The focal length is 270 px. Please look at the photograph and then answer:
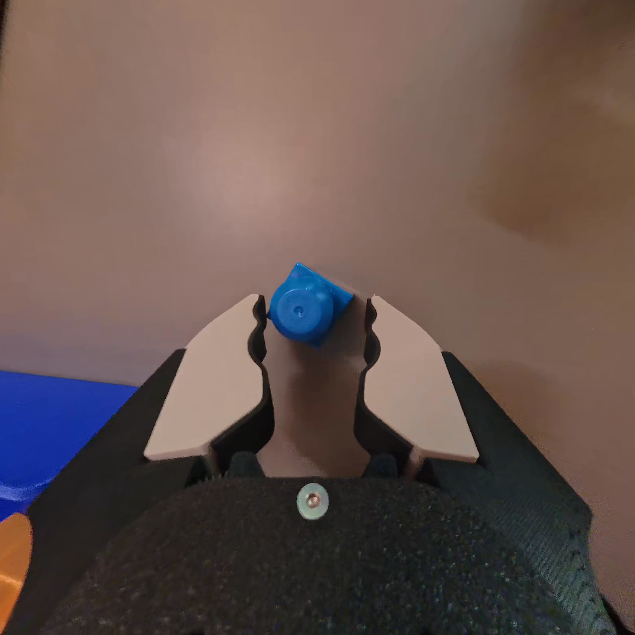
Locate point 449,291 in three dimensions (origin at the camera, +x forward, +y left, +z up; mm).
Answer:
(152, -76, 15)

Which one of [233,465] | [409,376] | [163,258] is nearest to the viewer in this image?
[233,465]

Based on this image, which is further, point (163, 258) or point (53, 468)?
point (163, 258)

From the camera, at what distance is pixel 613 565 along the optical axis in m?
0.158

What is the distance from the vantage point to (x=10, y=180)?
181 mm

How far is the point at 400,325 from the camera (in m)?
0.104

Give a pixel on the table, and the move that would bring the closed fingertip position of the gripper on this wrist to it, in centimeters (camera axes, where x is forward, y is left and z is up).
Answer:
(309, 137), offset (0.8, 0.3, 9.3)

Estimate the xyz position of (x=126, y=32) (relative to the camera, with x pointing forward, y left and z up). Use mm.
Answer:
(157, 113, 168)

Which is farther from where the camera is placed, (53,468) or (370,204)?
(370,204)

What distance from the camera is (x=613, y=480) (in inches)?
5.98

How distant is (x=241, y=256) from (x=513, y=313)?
16.2 centimetres

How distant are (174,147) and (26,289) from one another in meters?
0.150

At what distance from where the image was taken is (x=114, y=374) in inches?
7.49

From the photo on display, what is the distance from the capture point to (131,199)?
0.562 ft

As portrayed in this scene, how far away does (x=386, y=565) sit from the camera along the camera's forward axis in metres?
0.042

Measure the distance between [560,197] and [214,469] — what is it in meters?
0.195

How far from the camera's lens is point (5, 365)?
0.202 meters

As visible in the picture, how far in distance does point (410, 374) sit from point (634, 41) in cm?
19.6
